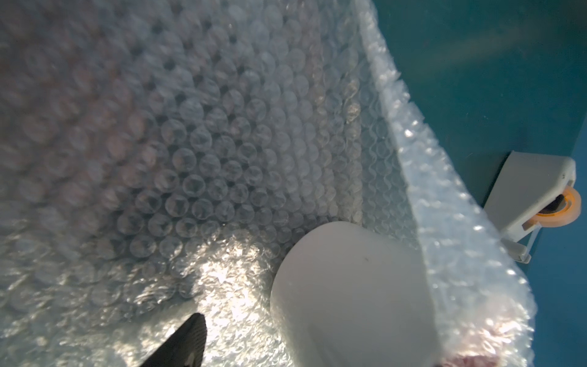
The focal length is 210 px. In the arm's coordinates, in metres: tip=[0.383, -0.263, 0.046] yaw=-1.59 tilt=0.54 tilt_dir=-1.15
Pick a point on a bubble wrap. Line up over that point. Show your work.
Bubble wrap: at (206, 126)
Where the gripper would land: (277, 285)
Offset right in the picture: about -0.026 m
Offset up in the picture: about 0.076 m
Picture right, in the arm's axes = (cos(yaw), sin(yaw)) = (cos(-1.59), sin(-1.59)) = (-0.019, -1.000)
Picture up, in the arm's axes = (-sin(yaw), cos(yaw)) = (1.000, -0.019)
Move = offset right * picture right + offset up * picture up = -0.026 * (-0.019, -1.000) + 0.076 * (1.000, -0.019) = (0.076, 0.025) m
Target = tip + move = (0.383, -0.263) + (0.076, 0.025) = (0.459, -0.238) m
Length of the move = sqrt(0.076^2 + 0.025^2) = 0.080 m
Lined up before moving (within 0.02 m)? 0.080 >= 0.02, so no
